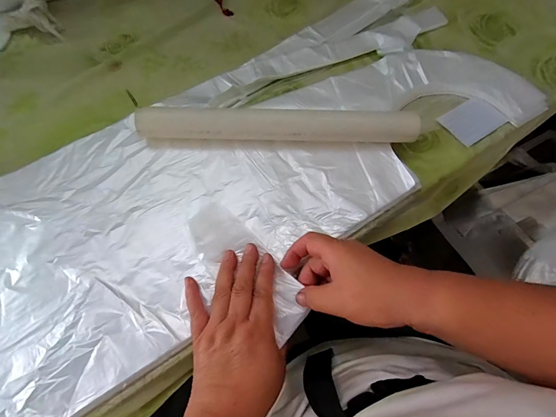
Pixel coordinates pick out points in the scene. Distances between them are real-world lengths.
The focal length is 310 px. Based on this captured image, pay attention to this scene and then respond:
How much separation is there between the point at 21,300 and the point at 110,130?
0.756 feet

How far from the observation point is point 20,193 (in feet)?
1.245

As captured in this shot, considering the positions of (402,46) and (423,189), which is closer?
(423,189)

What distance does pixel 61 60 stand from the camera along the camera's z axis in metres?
0.478

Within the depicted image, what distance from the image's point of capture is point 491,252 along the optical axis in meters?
0.862

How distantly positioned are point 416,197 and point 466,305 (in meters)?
0.181

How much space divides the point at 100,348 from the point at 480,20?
2.385 ft

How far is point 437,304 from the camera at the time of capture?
254 millimetres

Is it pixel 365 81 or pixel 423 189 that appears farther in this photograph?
pixel 365 81

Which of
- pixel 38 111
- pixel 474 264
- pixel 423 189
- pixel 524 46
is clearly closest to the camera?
pixel 423 189

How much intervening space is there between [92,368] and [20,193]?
9.11 inches

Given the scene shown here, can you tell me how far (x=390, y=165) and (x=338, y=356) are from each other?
24.6cm

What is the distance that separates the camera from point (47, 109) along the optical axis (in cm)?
44.6

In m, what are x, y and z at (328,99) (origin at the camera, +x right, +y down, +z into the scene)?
(0.073, -0.157, 0.444)

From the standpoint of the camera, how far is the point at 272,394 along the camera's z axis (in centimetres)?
29.6

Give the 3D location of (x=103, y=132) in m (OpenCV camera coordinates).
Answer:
(-0.238, -0.104, 0.421)

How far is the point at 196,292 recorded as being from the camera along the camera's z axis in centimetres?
33.3

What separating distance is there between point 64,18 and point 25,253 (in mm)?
390

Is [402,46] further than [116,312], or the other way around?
[402,46]

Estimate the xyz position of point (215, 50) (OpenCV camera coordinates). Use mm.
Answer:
(-102, -256, 501)

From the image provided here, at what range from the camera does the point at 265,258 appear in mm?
344

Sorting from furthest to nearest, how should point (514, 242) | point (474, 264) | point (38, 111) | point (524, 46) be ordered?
point (474, 264) > point (514, 242) > point (524, 46) > point (38, 111)

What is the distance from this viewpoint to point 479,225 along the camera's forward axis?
2.804ft
